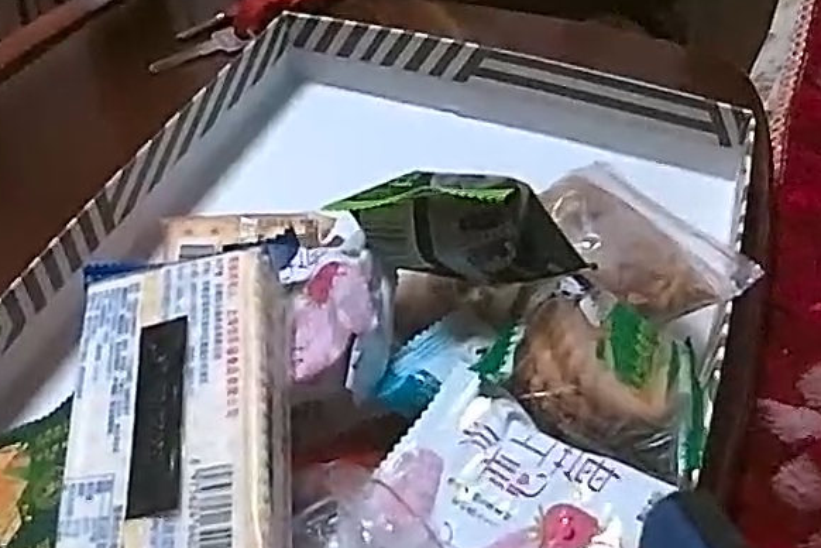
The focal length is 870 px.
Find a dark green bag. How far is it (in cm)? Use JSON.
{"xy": [460, 225], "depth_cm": 24.0}
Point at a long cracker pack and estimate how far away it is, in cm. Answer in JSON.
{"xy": [178, 458], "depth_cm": 20.6}
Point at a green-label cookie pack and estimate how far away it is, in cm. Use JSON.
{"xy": [601, 373], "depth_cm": 22.7}
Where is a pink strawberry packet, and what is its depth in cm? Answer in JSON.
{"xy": [531, 514], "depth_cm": 19.8}
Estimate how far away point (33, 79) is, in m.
0.456
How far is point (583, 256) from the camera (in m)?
0.264
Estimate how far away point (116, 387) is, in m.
0.226
